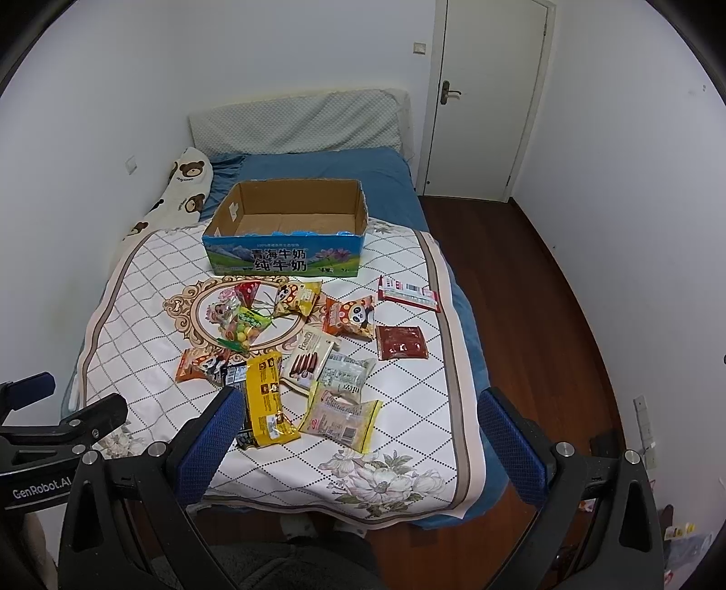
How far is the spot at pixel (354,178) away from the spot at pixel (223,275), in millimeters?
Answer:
1153 millimeters
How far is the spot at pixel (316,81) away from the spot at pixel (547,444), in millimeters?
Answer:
2016 millimeters
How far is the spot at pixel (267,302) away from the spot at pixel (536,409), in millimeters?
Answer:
1338 millimeters
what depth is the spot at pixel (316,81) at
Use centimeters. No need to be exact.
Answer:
138 centimeters
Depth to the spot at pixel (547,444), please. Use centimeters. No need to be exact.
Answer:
7 centimeters
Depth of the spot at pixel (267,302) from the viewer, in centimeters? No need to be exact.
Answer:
54 centimeters
